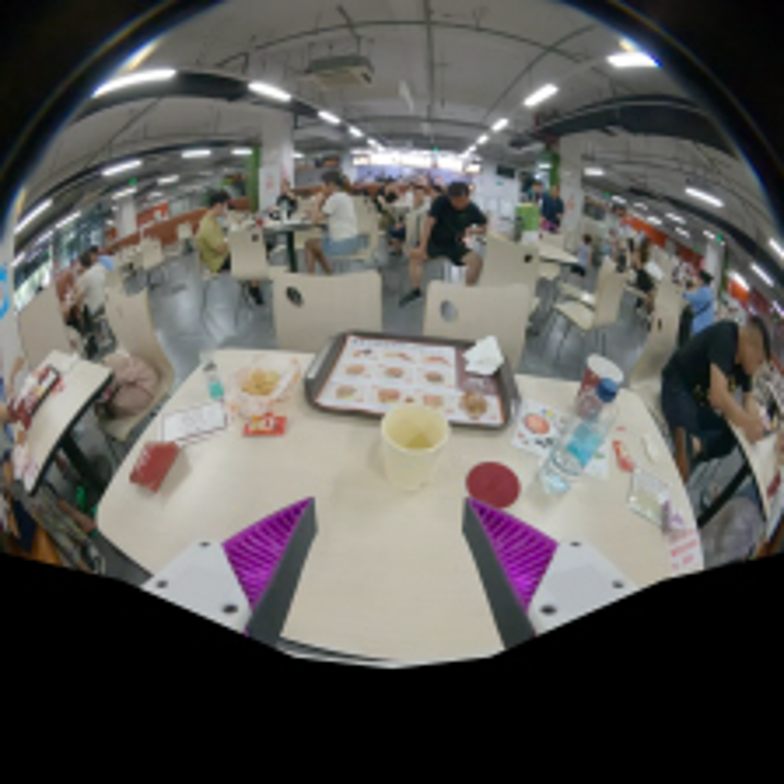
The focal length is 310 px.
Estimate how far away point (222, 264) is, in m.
2.320
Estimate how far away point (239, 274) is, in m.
2.043
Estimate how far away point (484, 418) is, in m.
0.563
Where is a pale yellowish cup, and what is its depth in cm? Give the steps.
Pixel: (414, 435)
Endpoints: (416, 404), (416, 488)
Size in the image = 488 − 404 = 84 px
Actual size ≈ 12.2 cm
Depth = focal length × actual size / size in the image = 310 × 12.2 / 84 = 45.0 cm
